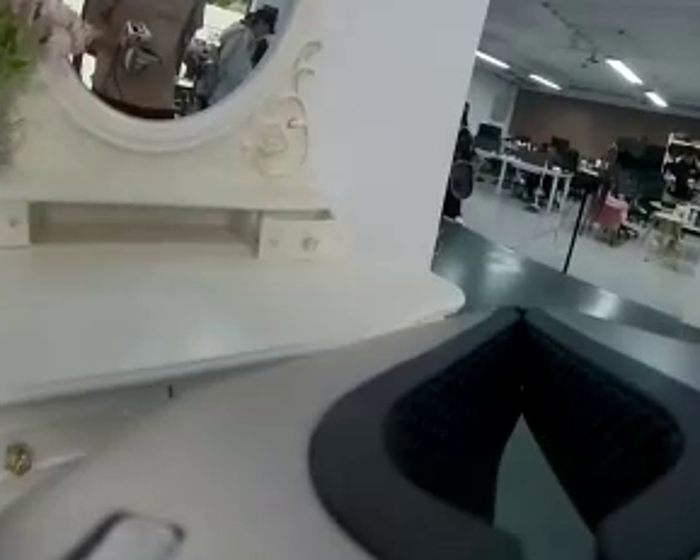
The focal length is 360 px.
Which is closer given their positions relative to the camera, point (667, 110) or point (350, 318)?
point (350, 318)

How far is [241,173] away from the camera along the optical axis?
0.795 meters

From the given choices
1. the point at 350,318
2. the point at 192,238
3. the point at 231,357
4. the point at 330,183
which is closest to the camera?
the point at 231,357

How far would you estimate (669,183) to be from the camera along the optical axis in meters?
3.333

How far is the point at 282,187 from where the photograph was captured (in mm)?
855

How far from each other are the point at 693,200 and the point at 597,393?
5.189m

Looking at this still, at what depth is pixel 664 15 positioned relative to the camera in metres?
1.713

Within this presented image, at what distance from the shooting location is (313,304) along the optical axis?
0.633m

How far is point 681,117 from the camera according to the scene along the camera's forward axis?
9.659ft

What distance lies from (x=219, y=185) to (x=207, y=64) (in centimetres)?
24.0

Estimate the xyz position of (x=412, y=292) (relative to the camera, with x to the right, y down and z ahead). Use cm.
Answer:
(11.3, 2.4, 70.4)

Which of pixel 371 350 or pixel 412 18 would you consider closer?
pixel 371 350

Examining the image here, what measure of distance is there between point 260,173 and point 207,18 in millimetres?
331

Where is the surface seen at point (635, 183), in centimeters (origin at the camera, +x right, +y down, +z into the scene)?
(350.9, -100.9, 355.2)

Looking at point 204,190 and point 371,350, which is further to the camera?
point 204,190

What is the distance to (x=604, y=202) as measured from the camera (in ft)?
12.955

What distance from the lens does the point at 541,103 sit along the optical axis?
3814 millimetres

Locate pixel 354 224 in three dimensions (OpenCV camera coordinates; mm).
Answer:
(10, -149, 1044)

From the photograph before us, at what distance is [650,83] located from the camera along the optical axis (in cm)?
291.9

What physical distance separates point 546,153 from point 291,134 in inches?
166.89

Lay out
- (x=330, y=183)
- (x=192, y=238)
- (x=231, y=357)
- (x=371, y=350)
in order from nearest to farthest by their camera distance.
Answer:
(x=371, y=350), (x=231, y=357), (x=192, y=238), (x=330, y=183)

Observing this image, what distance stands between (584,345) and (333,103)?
0.860 m

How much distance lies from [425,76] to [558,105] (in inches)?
156.08
